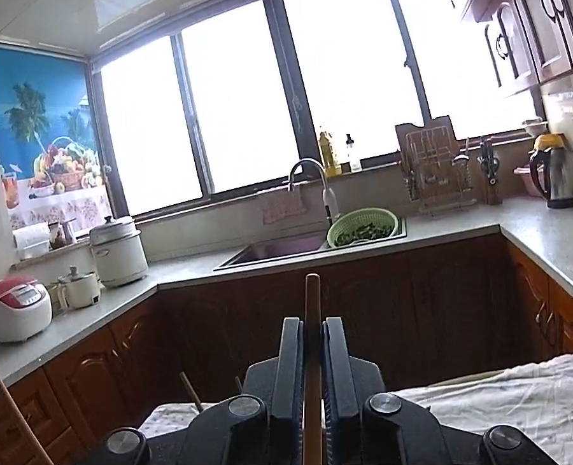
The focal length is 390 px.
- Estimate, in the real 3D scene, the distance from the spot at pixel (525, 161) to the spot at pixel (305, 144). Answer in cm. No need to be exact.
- about 117 cm
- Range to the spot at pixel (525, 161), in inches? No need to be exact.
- about 63 in
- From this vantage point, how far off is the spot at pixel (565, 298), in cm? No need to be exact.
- about 71 cm
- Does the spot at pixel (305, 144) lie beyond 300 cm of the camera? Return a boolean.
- false
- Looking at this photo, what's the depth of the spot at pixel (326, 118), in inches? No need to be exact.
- about 82 in
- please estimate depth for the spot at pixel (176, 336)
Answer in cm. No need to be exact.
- about 170 cm
